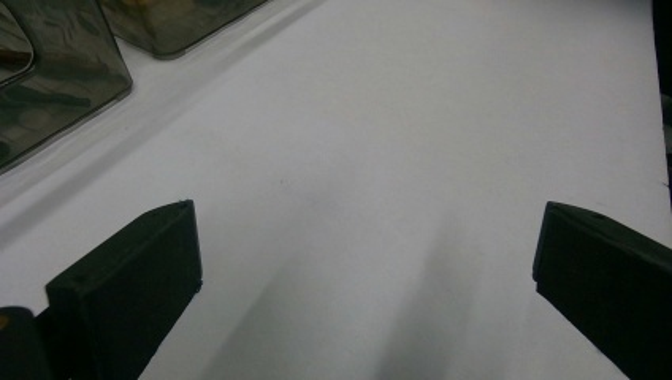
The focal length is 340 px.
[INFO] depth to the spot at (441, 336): 11.9 cm.
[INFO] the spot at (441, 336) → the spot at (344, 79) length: 14.5 cm.
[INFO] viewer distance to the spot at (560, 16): 28.4 cm.
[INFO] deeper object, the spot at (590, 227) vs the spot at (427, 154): The spot at (427, 154).
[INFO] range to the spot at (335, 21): 24.0 cm.
